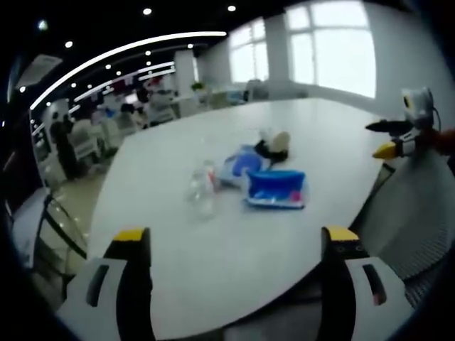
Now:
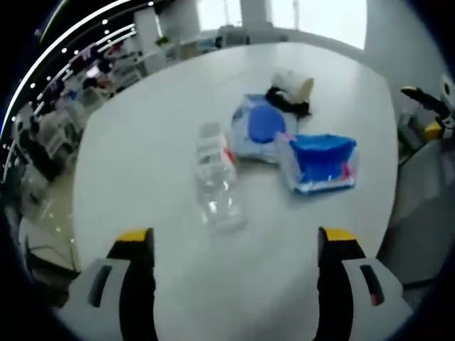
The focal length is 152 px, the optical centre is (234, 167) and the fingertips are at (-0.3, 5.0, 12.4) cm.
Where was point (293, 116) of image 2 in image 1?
[269, 161]
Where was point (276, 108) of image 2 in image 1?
[260, 155]
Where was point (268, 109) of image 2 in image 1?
[252, 156]
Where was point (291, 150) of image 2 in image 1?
[248, 178]
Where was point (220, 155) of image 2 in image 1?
[203, 177]
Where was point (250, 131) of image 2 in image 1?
[234, 168]
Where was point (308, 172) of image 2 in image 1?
[261, 193]
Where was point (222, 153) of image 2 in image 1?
[206, 176]
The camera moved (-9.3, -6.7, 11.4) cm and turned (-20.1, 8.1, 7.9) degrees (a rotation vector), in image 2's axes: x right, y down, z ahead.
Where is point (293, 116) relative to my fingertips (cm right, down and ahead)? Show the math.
In image 1: (269, 161)
Lens distortion: too large to triangulate
Depth ≈ 28.3 cm
Right of the camera ≈ 12.4 cm
Down from the camera ≈ -10.4 cm
From the fingertips = (right, down, depth) - fingertips = (12.4, -10.4, 28.3) - (-0.3, 5.0, 12.4) = (12.7, -15.4, 15.9) cm
Would closing now pinch that exact spot? no
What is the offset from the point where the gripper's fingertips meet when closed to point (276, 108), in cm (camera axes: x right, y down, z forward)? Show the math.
In image 1: (260, 155)
Lens distortion: too large to triangulate
Depth ≈ 30.2 cm
Right of the camera ≈ 9.3 cm
Down from the camera ≈ -12.8 cm
From the fingertips = (right, down, depth) - fingertips = (9.3, -12.8, 30.2) - (-0.3, 5.0, 12.4) = (9.6, -17.8, 17.8) cm
Would closing now pinch that exact spot? no
